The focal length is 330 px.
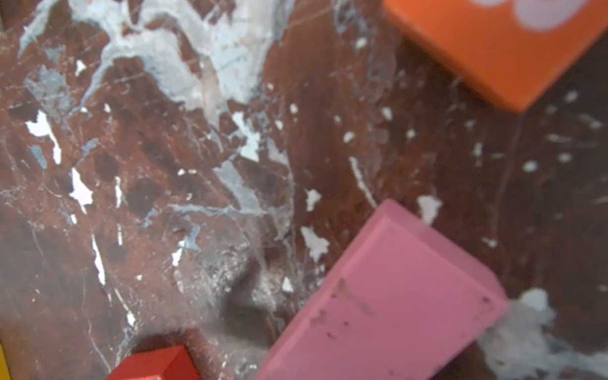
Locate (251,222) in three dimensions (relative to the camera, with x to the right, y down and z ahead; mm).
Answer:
(-15, 9, 95)

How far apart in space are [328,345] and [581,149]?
2.53 inches

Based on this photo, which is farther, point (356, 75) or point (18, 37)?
point (18, 37)

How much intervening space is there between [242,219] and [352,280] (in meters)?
0.037

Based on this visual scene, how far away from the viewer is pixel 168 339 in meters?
0.114

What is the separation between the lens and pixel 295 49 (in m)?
0.081

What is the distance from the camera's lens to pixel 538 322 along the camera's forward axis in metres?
0.083

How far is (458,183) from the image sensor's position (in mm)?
80

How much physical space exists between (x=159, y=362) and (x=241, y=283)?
1.63 inches

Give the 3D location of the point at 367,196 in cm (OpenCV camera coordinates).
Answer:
(1.5, 0.2, 8.5)

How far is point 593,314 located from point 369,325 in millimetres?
48

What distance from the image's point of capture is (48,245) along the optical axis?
119 mm

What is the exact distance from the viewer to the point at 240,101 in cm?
8.7

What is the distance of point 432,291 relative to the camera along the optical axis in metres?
0.071

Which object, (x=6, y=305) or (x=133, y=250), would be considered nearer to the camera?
(x=133, y=250)

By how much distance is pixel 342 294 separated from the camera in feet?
0.248

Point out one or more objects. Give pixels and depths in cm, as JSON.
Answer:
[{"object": "pink brick", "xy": [378, 345], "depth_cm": 7.7}]

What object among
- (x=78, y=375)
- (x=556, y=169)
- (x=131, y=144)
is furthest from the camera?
(x=78, y=375)
